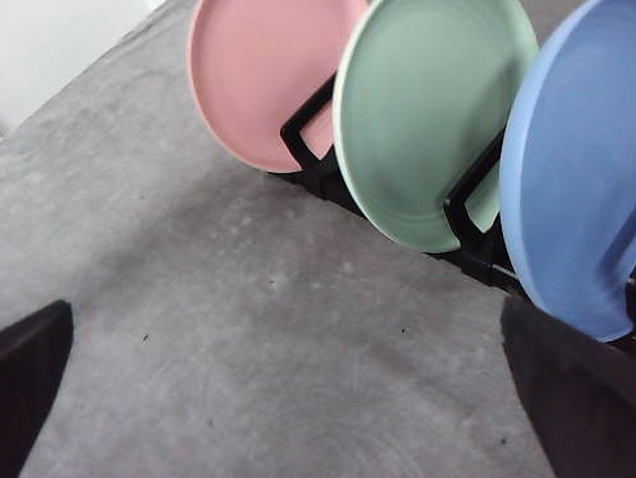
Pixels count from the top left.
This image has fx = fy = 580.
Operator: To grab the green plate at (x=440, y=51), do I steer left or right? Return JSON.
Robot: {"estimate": "right"}
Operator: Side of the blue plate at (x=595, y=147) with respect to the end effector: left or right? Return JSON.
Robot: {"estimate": "right"}
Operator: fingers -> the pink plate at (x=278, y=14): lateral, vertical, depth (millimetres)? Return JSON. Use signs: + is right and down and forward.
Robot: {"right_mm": -8, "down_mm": -19, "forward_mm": 445}
